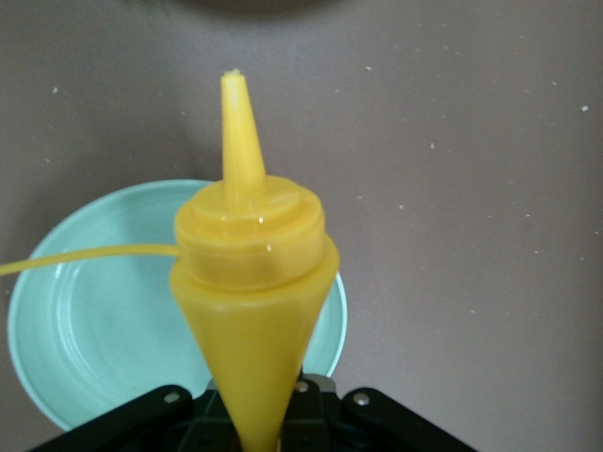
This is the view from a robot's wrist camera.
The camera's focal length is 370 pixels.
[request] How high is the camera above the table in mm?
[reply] about 233 millimetres
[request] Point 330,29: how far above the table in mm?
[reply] about 0 millimetres
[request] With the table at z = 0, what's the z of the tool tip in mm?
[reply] about 96 millimetres
